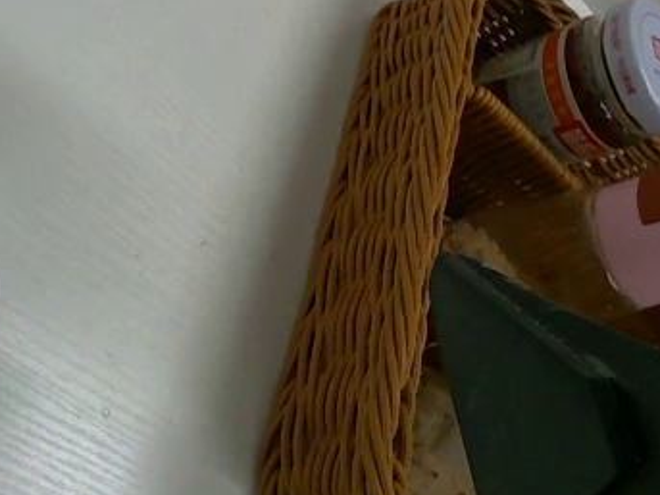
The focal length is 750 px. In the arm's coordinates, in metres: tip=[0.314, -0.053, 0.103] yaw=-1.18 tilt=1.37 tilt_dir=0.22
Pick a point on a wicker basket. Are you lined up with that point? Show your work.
Wicker basket: pixel (428, 137)
Going straight down, the gripper lands at: (12, 349)
Offset right in the picture ≈ 0.117 m
Offset up in the picture ≈ 0.079 m
Picture right, in the arm's axes = (cos(yaw), sin(yaw)) = (cos(-1.18), sin(-1.18)) = (0.381, -0.925)
Picture up, in the arm's axes = (-sin(yaw), cos(yaw)) = (0.925, 0.381)
Move = offset right × picture right + offset up × picture up = 0.117 × (0.381, -0.925) + 0.079 × (0.925, 0.381) = (0.118, -0.078) m
New position = tip + move = (0.314, -0.053) + (0.118, -0.078) = (0.432, -0.131) m
Distance to move = √(0.118² + (-0.078)²) = 0.141 m
Lined up (within 0.02 m)? 0.141 ≥ 0.02, so no
